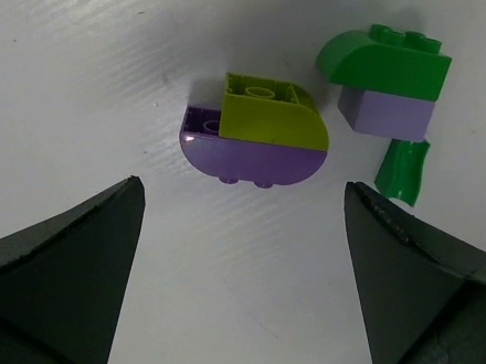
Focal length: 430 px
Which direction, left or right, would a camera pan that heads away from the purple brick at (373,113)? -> Left
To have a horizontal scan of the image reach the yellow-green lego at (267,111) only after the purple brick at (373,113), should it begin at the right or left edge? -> Right
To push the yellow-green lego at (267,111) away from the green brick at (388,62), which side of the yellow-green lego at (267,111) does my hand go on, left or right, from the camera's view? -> Right
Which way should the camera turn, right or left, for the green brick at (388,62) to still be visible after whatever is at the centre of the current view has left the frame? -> Right
